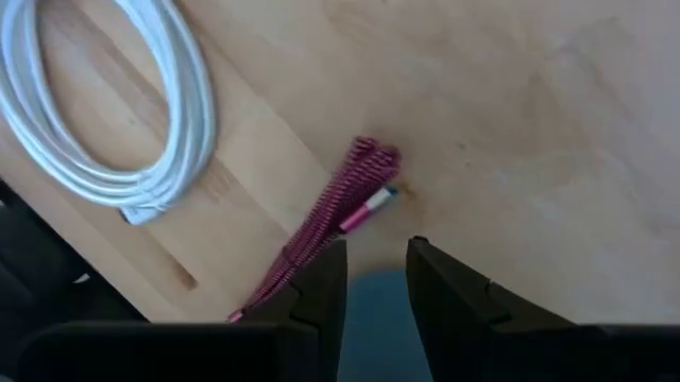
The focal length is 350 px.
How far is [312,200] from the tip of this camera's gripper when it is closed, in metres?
0.075

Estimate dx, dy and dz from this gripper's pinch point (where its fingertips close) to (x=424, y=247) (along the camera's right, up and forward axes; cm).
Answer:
(1.3, 0.3, -1.3)

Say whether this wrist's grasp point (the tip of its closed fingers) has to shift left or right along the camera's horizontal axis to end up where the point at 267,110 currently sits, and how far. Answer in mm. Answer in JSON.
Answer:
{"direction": "left", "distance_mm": 46}

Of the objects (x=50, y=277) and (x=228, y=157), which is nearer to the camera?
(x=228, y=157)

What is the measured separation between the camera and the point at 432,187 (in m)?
0.152

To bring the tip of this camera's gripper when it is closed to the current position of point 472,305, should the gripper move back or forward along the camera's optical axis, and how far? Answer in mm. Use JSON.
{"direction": "back", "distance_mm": 46}

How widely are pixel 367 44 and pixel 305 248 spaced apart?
0.102 metres

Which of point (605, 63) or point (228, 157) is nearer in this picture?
point (605, 63)

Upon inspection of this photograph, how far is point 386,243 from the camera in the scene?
174mm

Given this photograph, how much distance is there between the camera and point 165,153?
178 mm

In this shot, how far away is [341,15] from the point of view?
5.29 inches

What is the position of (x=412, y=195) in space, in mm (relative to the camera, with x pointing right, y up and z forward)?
(32, -1, 158)

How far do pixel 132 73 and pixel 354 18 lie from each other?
0.417ft

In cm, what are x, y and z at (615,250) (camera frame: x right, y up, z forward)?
(11.1, -2.3, 13.7)

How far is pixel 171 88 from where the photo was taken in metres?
0.159

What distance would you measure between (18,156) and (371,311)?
28.1 cm

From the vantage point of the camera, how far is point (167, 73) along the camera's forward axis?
158mm

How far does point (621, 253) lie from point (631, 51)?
0.077 meters

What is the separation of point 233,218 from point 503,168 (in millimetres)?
147

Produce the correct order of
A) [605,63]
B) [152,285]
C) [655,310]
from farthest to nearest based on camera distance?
1. [152,285]
2. [655,310]
3. [605,63]

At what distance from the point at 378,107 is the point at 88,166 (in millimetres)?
185

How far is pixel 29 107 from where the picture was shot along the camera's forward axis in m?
0.195

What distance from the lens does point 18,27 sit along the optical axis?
0.584 feet

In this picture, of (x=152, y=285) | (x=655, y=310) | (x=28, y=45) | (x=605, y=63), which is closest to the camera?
(x=605, y=63)

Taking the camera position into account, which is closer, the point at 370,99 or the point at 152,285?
the point at 370,99

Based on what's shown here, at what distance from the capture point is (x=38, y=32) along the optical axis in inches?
7.53

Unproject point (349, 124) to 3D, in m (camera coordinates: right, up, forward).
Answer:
(0.003, 0.031, 0.153)
